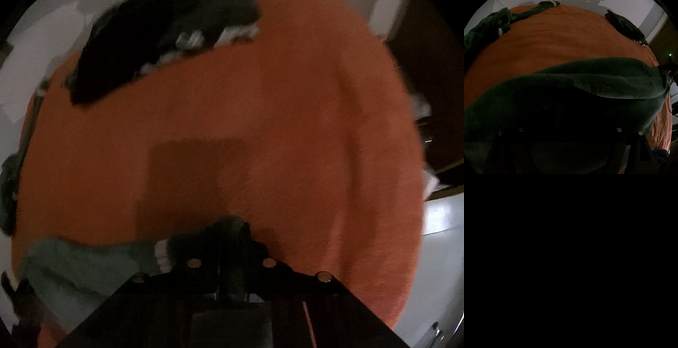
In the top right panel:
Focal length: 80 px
At what distance from the camera does the point at (x=544, y=37) appear? A rough figure will do.
=> 168 mm
Camera distance of the orange bed located at (x=557, y=44)? A rough figure will do.
=> 167 mm
Depth check: which is nearer the camera, the point at (x=641, y=98) or the point at (x=564, y=30)?
=> the point at (x=641, y=98)
Which is nearer to the camera, would you say: the point at (x=632, y=51) or the point at (x=540, y=72)?
=> the point at (x=540, y=72)
which one is more distant the point at (x=558, y=50) or the point at (x=605, y=94)
=> the point at (x=558, y=50)
